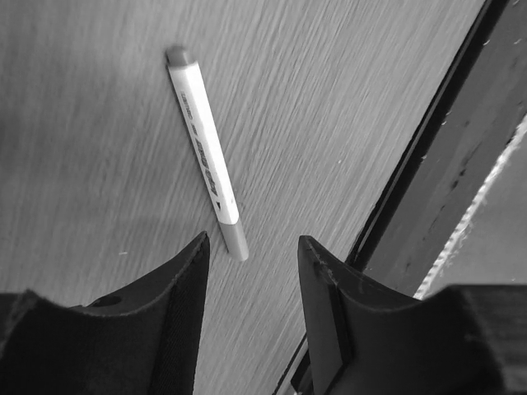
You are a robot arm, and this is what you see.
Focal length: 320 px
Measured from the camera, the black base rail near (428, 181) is 27.8 cm away.
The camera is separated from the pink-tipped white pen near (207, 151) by 16.2 cm.
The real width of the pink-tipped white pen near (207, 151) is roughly 1.3 cm.
